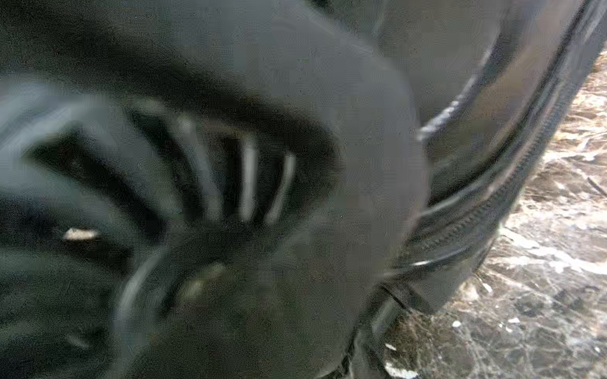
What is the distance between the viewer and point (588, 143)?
0.19 meters

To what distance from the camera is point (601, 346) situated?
13.6 centimetres

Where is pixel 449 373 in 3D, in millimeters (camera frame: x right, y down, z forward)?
(83, 98, 150)

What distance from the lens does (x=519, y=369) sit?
14.1 centimetres

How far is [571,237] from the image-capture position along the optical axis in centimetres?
16.6

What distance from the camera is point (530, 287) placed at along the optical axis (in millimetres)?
159

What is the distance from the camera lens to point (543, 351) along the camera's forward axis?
14.2cm

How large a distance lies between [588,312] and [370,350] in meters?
0.15

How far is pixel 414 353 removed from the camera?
160 millimetres

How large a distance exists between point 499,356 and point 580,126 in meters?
0.17

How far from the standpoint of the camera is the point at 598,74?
0.22 m

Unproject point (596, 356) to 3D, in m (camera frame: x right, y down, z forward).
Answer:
(0.146, 0.078, 0.135)

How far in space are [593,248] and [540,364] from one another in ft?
0.24

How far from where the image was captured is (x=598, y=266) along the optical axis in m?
0.15

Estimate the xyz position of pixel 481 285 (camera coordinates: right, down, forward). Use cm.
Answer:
(11.1, 5.7, 16.8)

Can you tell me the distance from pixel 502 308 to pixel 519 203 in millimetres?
71
